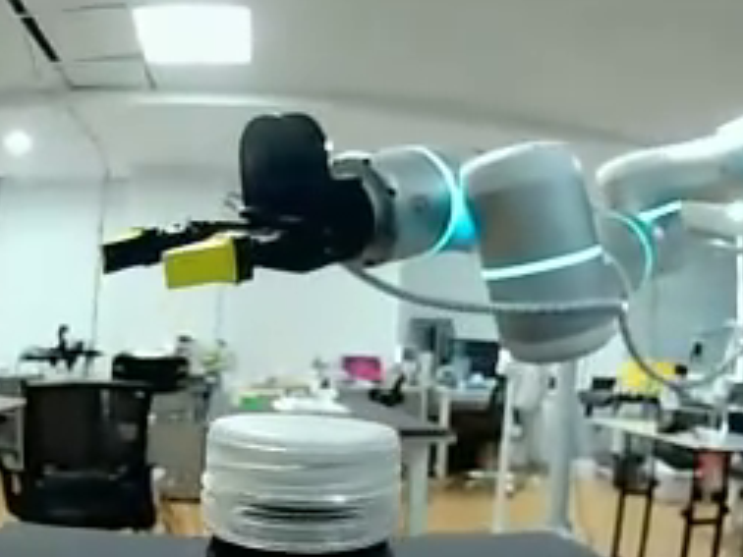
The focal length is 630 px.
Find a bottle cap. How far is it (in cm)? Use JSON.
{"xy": [296, 484], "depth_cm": 10.1}
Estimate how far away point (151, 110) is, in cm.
294.1
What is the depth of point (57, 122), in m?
3.01
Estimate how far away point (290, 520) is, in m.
0.10
